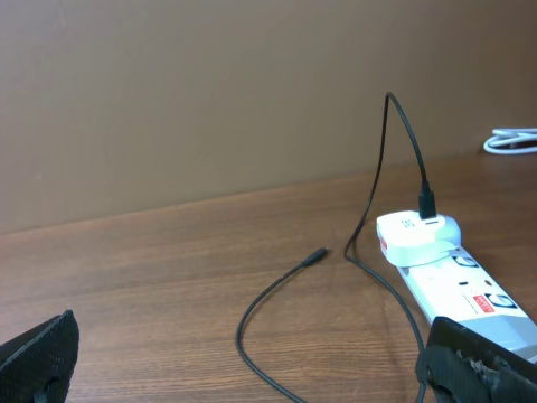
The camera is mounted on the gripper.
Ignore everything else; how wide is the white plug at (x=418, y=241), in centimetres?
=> Probably around 7.2 centimetres.
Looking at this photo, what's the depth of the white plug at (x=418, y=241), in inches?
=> Its depth is about 13.0 inches.
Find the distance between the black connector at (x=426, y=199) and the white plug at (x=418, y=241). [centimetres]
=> approx 4.1 centimetres
